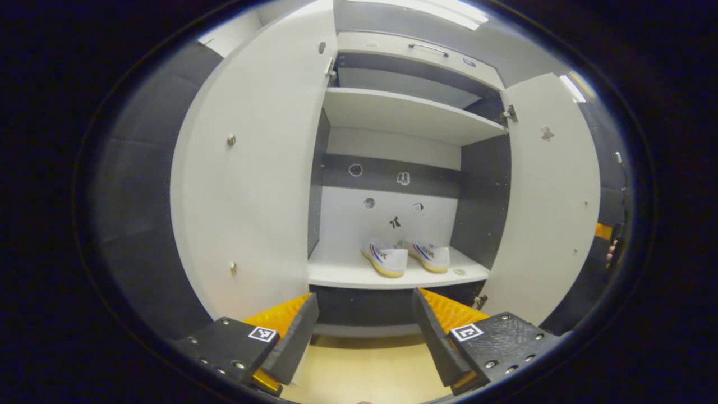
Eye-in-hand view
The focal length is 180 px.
depth reading for the spot at pixel (479, 116) = 33.0 cm
depth reading for the spot at pixel (420, 109) = 36.2 cm
depth reading for the spot at pixel (379, 120) = 48.6 cm
depth reading for the spot at pixel (425, 272) = 42.4 cm
depth reading for the spot at pixel (346, 249) = 56.7 cm
